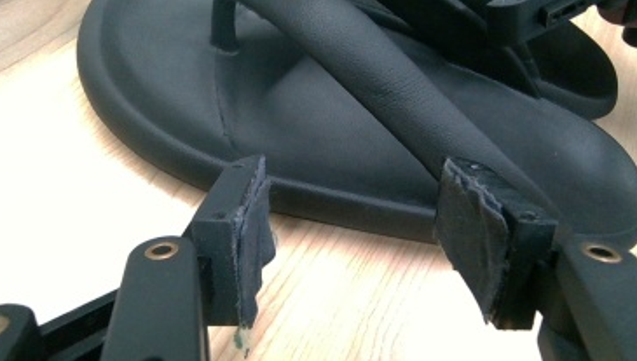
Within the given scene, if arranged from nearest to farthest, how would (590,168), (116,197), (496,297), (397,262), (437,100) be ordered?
(496,297) < (437,100) < (116,197) < (397,262) < (590,168)

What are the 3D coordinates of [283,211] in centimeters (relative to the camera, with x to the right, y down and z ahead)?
(-1.4, 1.3, 15.6)

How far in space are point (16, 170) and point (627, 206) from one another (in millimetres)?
272

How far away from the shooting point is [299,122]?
0.159 meters

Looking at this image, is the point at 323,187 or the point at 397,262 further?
the point at 397,262

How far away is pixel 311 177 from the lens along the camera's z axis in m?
0.145

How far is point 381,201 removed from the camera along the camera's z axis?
0.482 feet

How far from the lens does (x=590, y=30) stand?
313mm

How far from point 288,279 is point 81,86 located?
0.120m

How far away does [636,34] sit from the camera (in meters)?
0.219

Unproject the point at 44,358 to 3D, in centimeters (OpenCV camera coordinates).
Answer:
(-4.4, 2.9, 6.1)

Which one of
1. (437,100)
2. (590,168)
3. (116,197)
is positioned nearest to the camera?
(437,100)

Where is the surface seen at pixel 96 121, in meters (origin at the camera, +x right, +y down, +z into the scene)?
(-0.091, -0.024, 0.154)

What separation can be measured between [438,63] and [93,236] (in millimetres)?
183

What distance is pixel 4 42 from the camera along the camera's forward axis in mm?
158

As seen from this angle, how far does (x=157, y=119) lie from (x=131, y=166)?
24 millimetres

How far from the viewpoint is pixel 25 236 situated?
0.423 feet

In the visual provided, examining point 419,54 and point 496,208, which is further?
point 419,54

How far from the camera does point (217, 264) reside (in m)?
0.074

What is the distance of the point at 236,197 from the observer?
3.20 inches

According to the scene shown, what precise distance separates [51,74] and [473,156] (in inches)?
6.72

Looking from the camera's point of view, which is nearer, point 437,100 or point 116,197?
point 437,100

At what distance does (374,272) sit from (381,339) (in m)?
0.026
